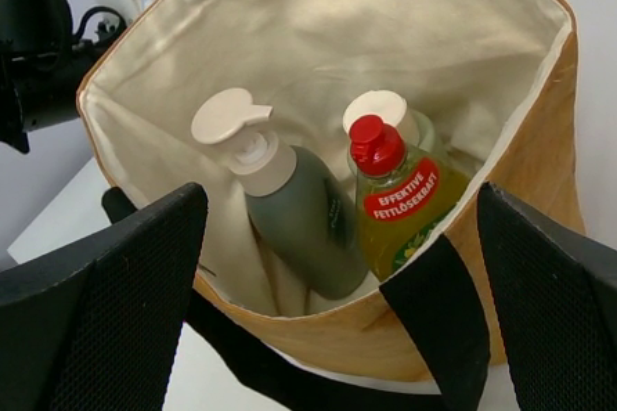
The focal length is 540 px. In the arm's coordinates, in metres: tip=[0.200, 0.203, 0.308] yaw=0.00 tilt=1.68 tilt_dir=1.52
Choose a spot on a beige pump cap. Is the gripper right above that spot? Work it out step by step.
Beige pump cap: at (263, 161)
Spot straight below the gripper: (419, 297)
Error right in the picture ~ -0.115 m
Error up in the picture ~ 0.154 m
Picture right, in the arm's axes = (cos(yaw), sin(yaw)) = (cos(0.00), sin(0.00)) = (1.000, 0.000)
Picture up, in the arm's axes = (-sin(yaw), cos(yaw)) = (0.000, 1.000)
Move = error right * picture right + error up * picture up = -0.115 * (1.000, 0.000) + 0.154 * (0.000, 1.000) = (-0.115, 0.154) m
New position = tip + move = (0.200, 0.203) + (-0.115, 0.154) = (0.085, 0.357) m
Length of the move = sqrt((-0.115)**2 + 0.154**2) = 0.192 m
Lined up (within 0.02 m)? 0.192 >= 0.02, so no
